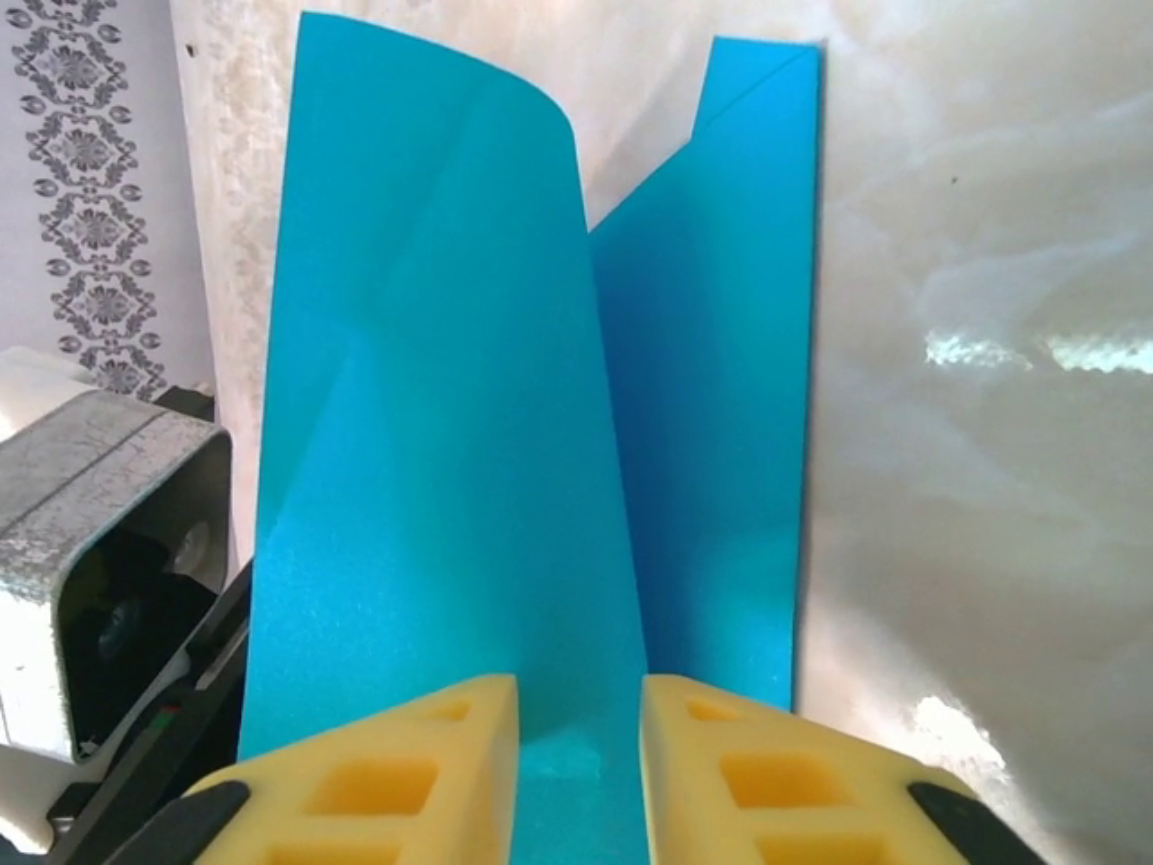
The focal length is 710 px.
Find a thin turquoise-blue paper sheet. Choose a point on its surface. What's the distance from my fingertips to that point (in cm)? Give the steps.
Where the fingertips would meet: pixel (581, 707), depth: about 9.3 cm
Thin turquoise-blue paper sheet: pixel (445, 482), depth: about 9.5 cm
Forward = object depth - fingertip depth = 9.5 - 9.3 = 0.2 cm
Right of the fingertips: about -1.8 cm
Down from the fingertips: about -3.0 cm
Distance = sqrt(forward^2 + right^2 + down^2) = sqrt(0.2^2 + (-1.8)^2 + (-3.0)^2) = 3.5 cm
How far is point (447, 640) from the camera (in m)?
0.094
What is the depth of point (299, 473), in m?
0.093
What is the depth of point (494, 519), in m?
0.097
